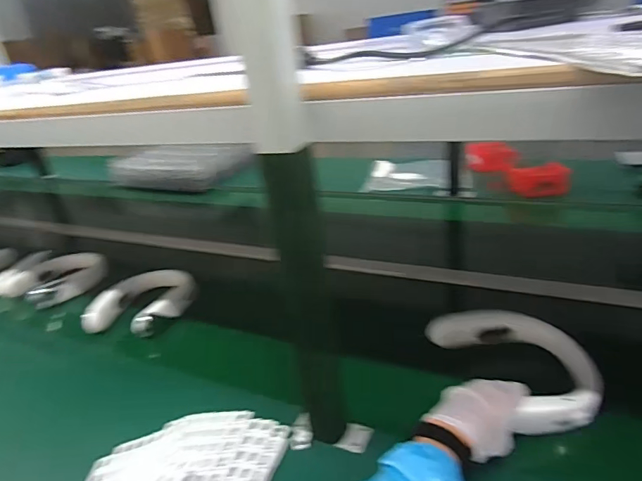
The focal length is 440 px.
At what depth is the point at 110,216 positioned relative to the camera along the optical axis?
6.980 feet

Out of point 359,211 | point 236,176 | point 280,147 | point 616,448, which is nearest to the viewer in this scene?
point 280,147

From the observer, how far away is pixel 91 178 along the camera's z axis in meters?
2.015

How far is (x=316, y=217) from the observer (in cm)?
162.9

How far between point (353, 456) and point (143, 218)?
1.781 meters

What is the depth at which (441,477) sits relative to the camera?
39.9 centimetres

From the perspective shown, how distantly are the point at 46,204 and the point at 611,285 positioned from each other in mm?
2426

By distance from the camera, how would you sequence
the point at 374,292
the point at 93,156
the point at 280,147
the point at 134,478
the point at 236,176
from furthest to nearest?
the point at 93,156 > the point at 236,176 > the point at 374,292 > the point at 134,478 > the point at 280,147

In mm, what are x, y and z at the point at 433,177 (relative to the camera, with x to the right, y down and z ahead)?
(372, -209, 1446)

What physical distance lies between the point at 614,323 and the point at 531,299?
0.608 feet

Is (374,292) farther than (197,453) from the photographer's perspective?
Yes

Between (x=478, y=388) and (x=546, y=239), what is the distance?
834 mm

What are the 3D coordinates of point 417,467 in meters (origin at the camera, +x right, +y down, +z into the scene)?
(0.089, 0.210, 0.403)

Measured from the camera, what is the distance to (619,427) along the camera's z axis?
100.7cm

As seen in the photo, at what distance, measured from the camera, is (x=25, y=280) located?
108.6 cm

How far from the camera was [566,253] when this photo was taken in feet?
3.841

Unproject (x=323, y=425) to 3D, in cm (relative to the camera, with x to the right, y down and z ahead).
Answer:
(0.3, 25.2, 59.6)

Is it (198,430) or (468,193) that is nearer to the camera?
(198,430)

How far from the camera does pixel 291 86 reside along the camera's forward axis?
0.408m

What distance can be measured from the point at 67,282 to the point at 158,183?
3.003 feet

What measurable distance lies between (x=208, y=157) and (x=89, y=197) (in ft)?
2.426

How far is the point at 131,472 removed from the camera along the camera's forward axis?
0.560 meters
